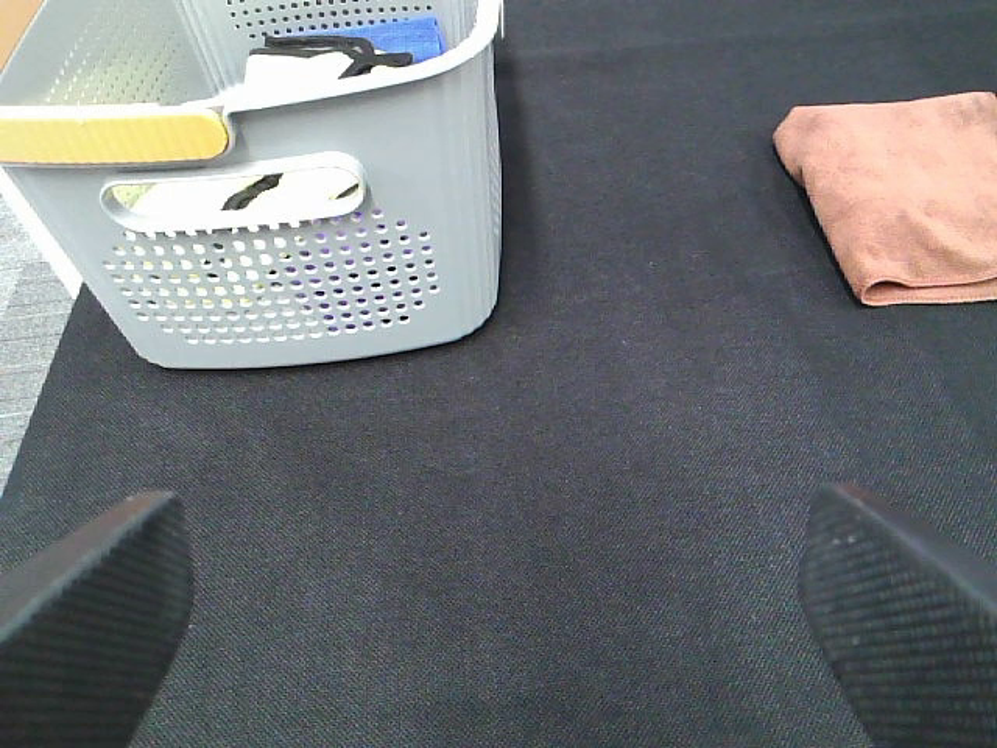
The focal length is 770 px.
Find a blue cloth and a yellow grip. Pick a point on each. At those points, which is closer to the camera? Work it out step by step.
Blue cloth: pixel (388, 35), depth ~ 62.6 cm
Yellow grip: pixel (117, 133), depth ~ 32.0 cm
Depths: 32.0 < 62.6
Closer to the camera: yellow grip
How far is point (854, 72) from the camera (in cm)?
61.8
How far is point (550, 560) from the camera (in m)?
0.371
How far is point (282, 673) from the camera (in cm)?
34.7
